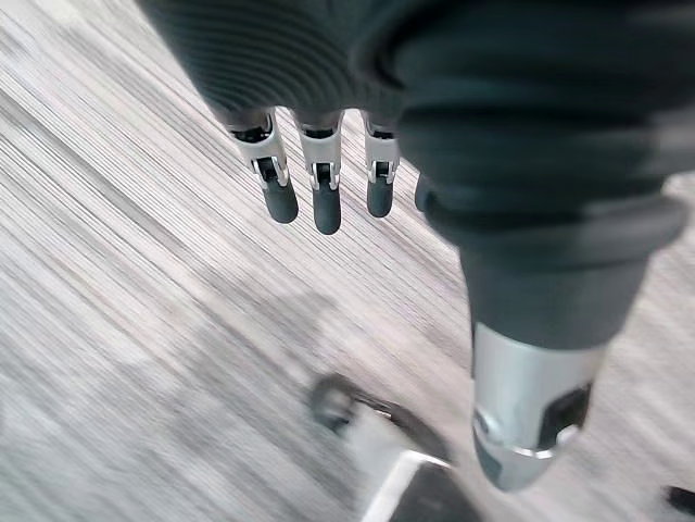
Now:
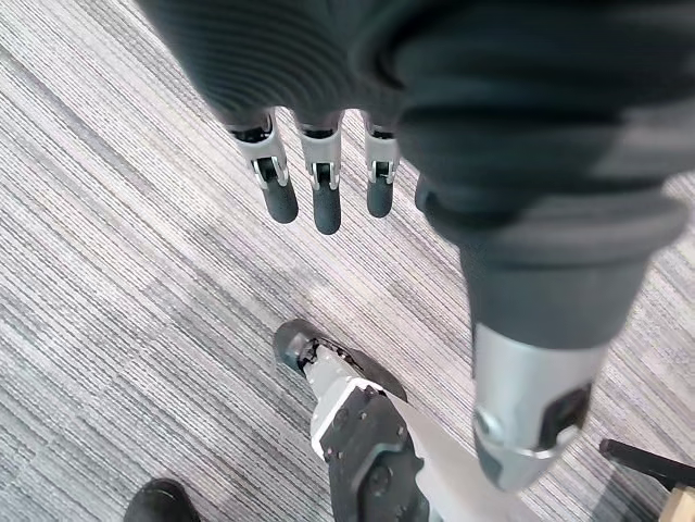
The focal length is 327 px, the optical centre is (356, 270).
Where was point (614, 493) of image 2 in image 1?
out of view
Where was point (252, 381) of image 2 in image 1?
[287, 446]
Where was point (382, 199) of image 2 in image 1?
on the gripper
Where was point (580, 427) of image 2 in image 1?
on the gripper
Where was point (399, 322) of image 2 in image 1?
[441, 370]
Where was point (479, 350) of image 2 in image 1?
on the gripper
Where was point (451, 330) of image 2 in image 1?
hidden
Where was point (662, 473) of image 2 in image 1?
out of view
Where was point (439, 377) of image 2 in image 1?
hidden
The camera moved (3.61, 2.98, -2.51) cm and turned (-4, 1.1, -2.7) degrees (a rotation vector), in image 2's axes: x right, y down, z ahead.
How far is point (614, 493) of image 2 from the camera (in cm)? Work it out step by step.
In image 1: out of view, so can't triangulate
Estimated depth ≈ 47.8 cm
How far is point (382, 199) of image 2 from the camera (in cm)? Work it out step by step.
In image 1: it moves with the camera, so can't triangulate
Estimated depth ≈ 17.8 cm
